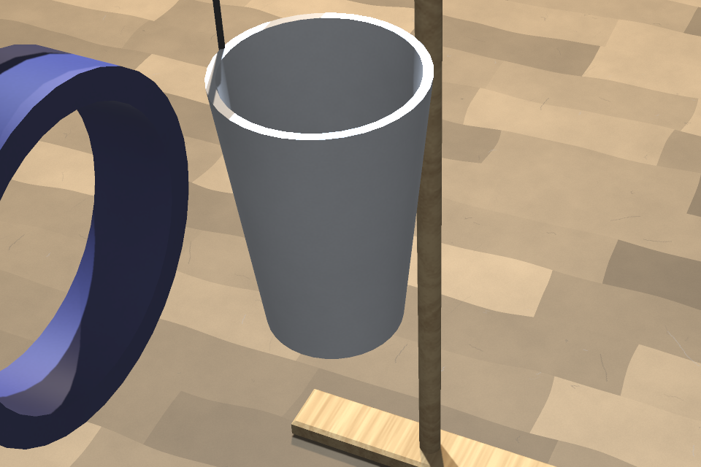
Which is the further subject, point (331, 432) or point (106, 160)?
point (331, 432)

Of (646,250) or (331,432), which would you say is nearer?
(331,432)

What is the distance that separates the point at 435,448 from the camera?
0.724 m

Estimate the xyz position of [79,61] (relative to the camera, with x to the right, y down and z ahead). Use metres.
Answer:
(-0.061, -0.039, 0.293)

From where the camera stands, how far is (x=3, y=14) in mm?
1136

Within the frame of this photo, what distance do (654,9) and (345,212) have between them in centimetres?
78.7

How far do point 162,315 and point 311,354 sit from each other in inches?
16.87

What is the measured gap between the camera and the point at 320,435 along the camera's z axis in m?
0.744

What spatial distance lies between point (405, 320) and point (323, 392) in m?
0.087

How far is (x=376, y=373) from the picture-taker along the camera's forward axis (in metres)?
0.791

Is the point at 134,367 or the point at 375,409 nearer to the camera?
the point at 375,409

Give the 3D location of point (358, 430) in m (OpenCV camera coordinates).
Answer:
(0.005, 0.112, 0.742)

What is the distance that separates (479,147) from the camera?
0.961 meters

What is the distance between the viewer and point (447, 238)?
0.883m

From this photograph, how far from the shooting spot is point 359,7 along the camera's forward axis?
1.119 metres

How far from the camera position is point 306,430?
0.747 meters

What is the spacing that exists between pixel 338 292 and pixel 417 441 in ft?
1.151
